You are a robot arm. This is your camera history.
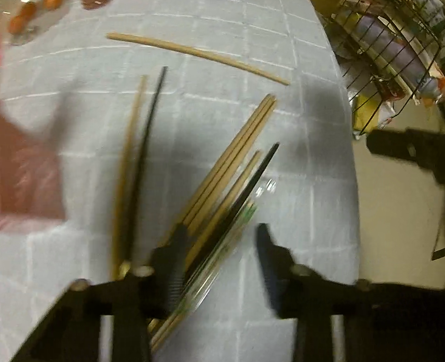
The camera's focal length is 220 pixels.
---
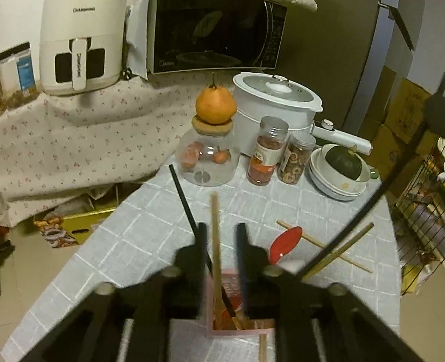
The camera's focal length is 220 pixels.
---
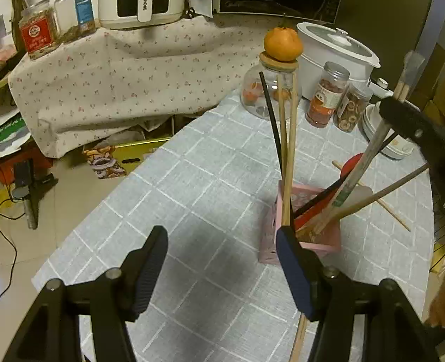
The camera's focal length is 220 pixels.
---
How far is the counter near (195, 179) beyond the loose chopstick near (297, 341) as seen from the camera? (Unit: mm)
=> 134 mm.
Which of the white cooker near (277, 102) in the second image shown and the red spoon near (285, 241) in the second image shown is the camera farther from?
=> The white cooker.
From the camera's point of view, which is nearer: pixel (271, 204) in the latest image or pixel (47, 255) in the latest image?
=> Pixel (271, 204) in the latest image.
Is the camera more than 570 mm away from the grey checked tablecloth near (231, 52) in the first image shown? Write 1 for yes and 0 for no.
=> 0
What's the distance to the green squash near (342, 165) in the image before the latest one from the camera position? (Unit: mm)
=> 441 mm.
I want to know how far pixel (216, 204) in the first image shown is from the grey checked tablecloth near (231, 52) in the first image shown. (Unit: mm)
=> 182 mm.
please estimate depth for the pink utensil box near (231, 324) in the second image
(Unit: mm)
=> 229 mm.
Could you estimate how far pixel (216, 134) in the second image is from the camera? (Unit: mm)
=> 406 mm.
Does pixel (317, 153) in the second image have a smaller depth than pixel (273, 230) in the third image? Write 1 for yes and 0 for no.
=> 0
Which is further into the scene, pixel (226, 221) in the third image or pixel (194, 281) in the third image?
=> Pixel (226, 221) in the third image.
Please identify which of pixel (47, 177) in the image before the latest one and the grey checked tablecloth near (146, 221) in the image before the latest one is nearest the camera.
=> The grey checked tablecloth near (146, 221) in the image before the latest one.
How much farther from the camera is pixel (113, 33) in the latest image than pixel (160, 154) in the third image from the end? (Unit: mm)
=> 200 mm.
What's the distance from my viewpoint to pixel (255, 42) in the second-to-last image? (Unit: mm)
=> 558 mm.
